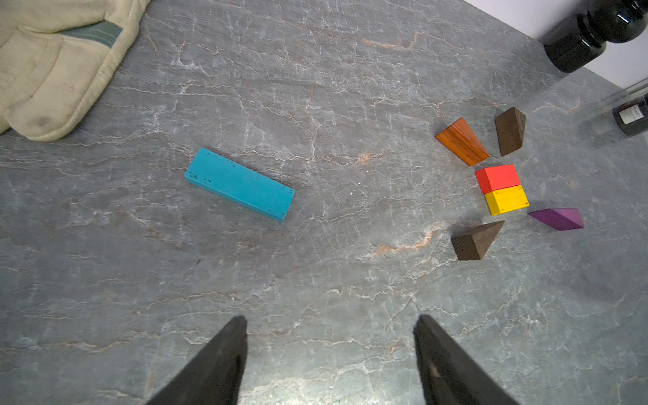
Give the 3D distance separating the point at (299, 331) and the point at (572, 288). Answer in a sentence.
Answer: The straight-line distance between the point at (299, 331) and the point at (572, 288) is 383 mm.
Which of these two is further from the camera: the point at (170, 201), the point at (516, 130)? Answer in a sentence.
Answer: Between the point at (170, 201) and the point at (516, 130), the more distant from the lens is the point at (516, 130).
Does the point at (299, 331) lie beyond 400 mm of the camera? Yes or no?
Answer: no
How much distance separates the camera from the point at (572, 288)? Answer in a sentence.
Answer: The camera sees the point at (572, 288) at a depth of 316 mm.
